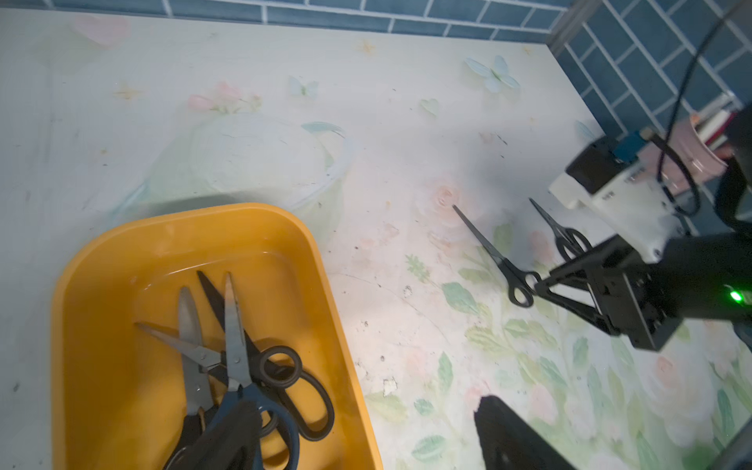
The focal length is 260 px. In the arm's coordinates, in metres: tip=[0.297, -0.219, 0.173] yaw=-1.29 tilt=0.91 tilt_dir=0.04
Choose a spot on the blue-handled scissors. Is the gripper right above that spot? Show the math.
Blue-handled scissors: pixel (244, 390)
Where the gripper would land: (318, 382)
Error right in the picture ≈ -0.056 m
Error up in the picture ≈ -0.005 m
Picture right, in the arm's axes = (cos(yaw), sin(yaw)) = (cos(-1.29), sin(-1.29)) = (0.277, -0.961)
Picture up, in the arm's axes = (-sin(yaw), cos(yaw)) = (0.961, 0.277)
Move = error right * picture right + error up * picture up = -0.056 * (0.277, -0.961) + (-0.005) * (0.961, 0.277) = (-0.020, 0.052) m
New position = tip + move = (0.297, -0.219) + (-0.020, 0.052) = (0.277, -0.167) m
Distance to move = sqrt((-0.020)^2 + 0.052^2) = 0.056 m
Lined up (within 0.02 m)? 0.056 >= 0.02, so no
